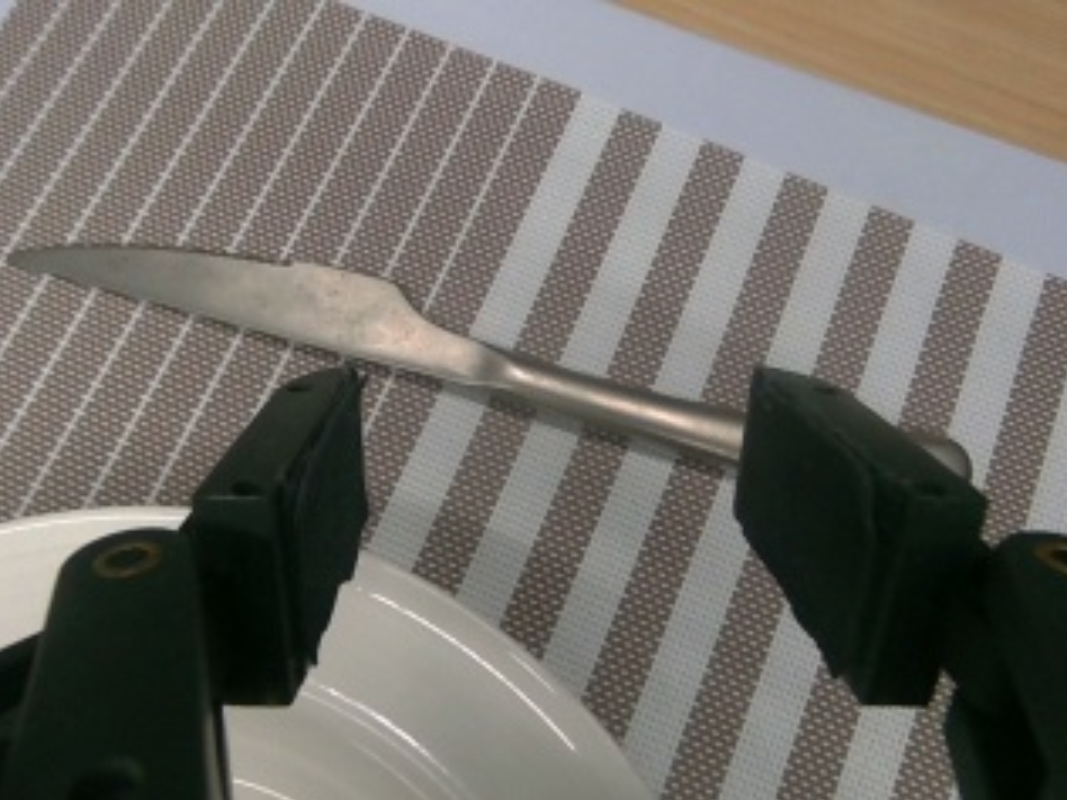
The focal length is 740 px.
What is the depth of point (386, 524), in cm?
16.6
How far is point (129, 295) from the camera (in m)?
0.177
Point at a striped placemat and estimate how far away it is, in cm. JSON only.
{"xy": [626, 204], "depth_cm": 18.4}
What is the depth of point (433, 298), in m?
0.178
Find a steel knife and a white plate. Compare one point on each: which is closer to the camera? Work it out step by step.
Steel knife: at (339, 312), depth ≈ 17.3 cm
White plate: at (427, 710), depth ≈ 12.7 cm
Comparison: 12.7 < 17.3
Closer to the camera: white plate
